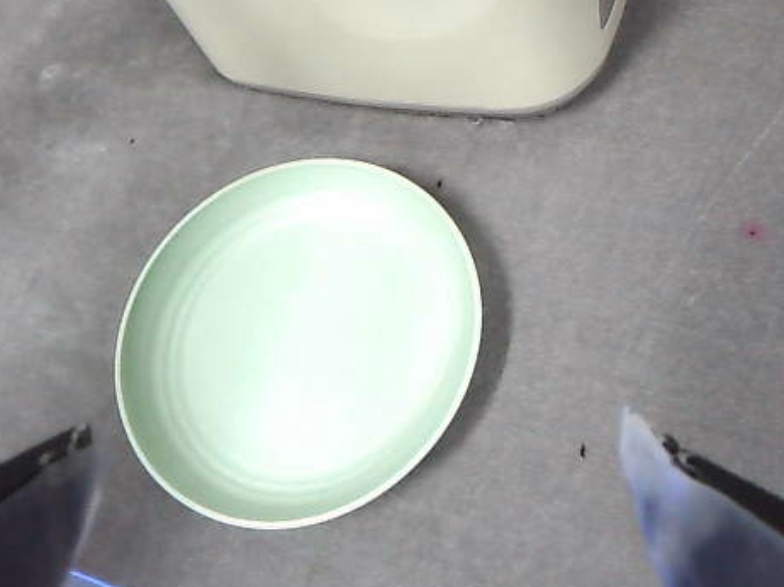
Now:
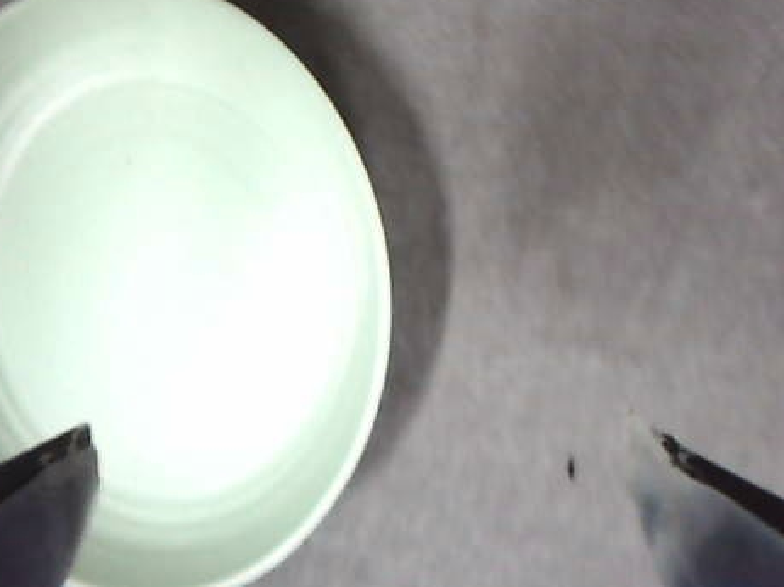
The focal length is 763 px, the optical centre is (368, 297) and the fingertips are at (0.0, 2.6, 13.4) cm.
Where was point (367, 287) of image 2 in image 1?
[460, 333]
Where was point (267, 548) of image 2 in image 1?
[355, 498]
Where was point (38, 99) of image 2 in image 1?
[258, 225]
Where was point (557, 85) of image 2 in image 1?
[578, 238]
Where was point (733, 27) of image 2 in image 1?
[675, 217]
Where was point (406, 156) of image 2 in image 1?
[487, 268]
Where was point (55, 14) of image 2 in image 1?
[284, 178]
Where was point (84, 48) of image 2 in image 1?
[295, 199]
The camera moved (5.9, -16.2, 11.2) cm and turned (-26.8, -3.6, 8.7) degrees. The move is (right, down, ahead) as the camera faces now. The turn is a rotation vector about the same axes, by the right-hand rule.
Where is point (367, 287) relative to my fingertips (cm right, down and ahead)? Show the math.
In image 1: (460, 333)
Lens distortion: small
Corrected for the turn = (460, 333) rotated by (26.8, 3.6, -8.7) degrees = (497, -65)
Shift in y = -65 − 287 = -352 px
Pixels from centre = -65 − 297 = -362 px
Depth = (focal length × move down − pixels from centre × move ahead) ÷ shift = (763 × (-16.2) − (-362) × 11.2) ÷ (-352) = (-12360.6 − (-4054.4)) ÷ (-352) = -8306.2 ÷ (-352) = 23.6 cm
Right of the camera = (x − centre x) × depth ÷ focal length = (367 − 368) × 23.6 ÷ 763 = 0.0 cm
Down from the camera = (y − centre y) × depth ÷ focal length = (287 − 297) × 23.6 ÷ 763 = -0.3 cm
From the fingertips = (right, down, depth) − fingertips = (0.0, -0.3, 23.6) − (0.0, 2.6, 13.4) = (0.0, -2.9, 10.2) cm
Between the fingers? no
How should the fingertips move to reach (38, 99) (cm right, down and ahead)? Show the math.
In image 1: (258, 225)
Lens distortion: small
Corrected for the turn = (258, 225) rotated by (26.8, 3.6, -8.7) degrees = (251, -161)
Shift in y = -161 − 99 = -260 px
Pixels from centre = -161 − 297 = -458 px
Depth = (focal length × move down − pixels from centre × move ahead) ÷ shift = (763 × (-16.2) − (-458) × 11.2) ÷ (-260) = (-12360.6 − (-5129.6)) ÷ (-260) = -7231 ÷ (-260) = 27.8 cm
Right of the camera = (x − centre x) × depth ÷ focal length = (38 − 368) × 27.8 ÷ 763 = -12.0 cm
Down from the camera = (y − centre y) × depth ÷ focal length = (99 − 297) × 27.8 ÷ 763 = -7.2 cm
From the fingertips = (right, down, depth) − fingertips = (-12.0, -7.2, 27.8) − (0.0, 2.6, 13.4) = (-12.0, -9.8, 14.4) cm
Between the fingers? no
